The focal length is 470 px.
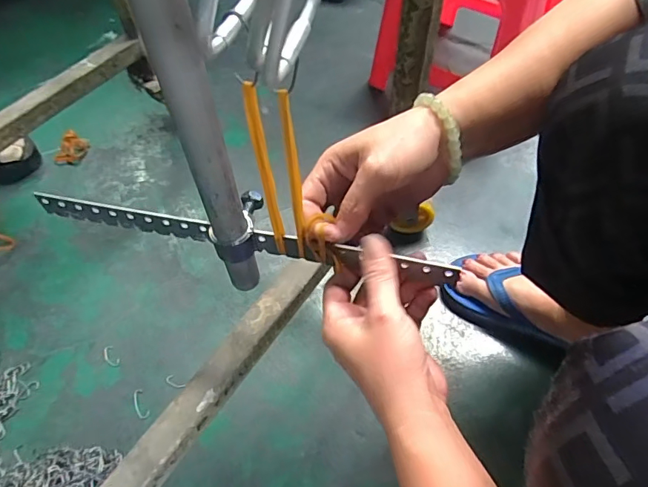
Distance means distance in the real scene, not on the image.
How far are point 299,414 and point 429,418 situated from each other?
308 mm

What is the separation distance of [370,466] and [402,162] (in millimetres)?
362

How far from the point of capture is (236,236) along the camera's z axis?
0.33 meters

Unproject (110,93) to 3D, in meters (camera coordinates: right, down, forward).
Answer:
(-0.384, -0.269, 0.847)

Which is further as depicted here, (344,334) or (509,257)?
(509,257)

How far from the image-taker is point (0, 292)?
2.163ft

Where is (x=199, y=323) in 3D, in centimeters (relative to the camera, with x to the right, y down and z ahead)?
(-16.4, 10.5, 61.9)

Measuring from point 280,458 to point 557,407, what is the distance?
39.6 cm

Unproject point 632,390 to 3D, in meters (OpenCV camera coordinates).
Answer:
(0.108, 0.051, 0.164)

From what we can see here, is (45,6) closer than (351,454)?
No

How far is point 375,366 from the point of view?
28.4 centimetres

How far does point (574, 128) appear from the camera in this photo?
0.28 m

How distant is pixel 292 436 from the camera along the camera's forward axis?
0.54 metres

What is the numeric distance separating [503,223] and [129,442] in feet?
1.91

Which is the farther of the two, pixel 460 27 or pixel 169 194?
pixel 460 27

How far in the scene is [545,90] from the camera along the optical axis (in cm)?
32.3

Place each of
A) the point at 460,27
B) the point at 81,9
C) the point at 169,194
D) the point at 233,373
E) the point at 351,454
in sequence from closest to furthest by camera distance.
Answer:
the point at 233,373
the point at 351,454
the point at 169,194
the point at 460,27
the point at 81,9

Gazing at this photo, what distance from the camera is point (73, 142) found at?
2.669 feet

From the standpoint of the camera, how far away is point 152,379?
0.58 metres

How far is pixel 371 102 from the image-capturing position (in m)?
0.92

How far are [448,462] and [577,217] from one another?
0.551 ft

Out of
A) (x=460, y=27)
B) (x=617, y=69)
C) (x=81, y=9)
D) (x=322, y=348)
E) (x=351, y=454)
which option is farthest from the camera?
(x=81, y=9)

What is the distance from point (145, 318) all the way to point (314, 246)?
38.7cm
